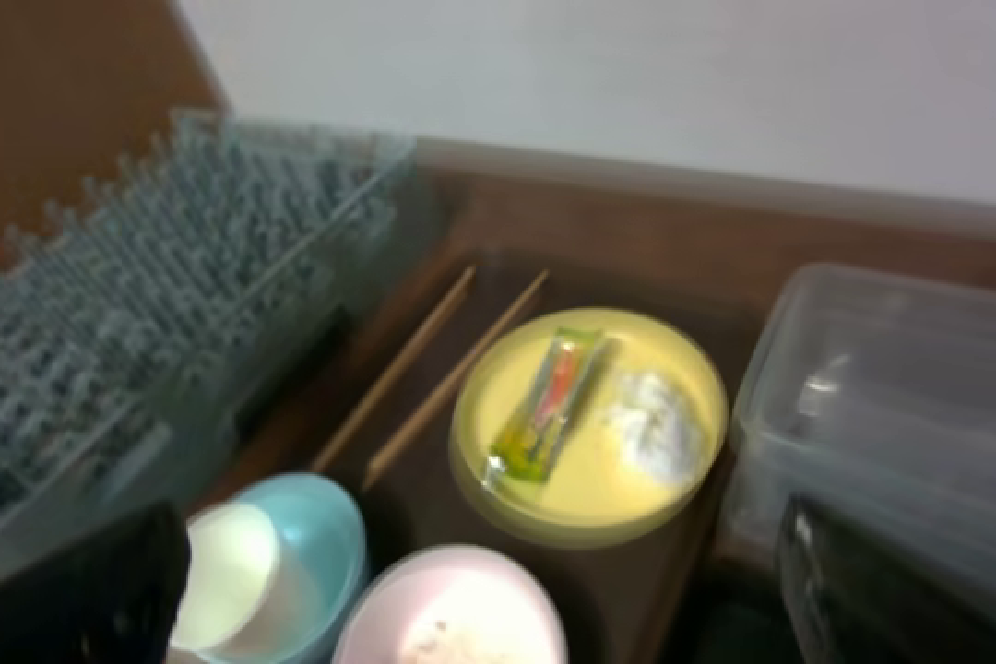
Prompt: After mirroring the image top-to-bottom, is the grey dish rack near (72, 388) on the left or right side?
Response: left

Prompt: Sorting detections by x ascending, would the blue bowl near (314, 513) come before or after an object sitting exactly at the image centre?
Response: before

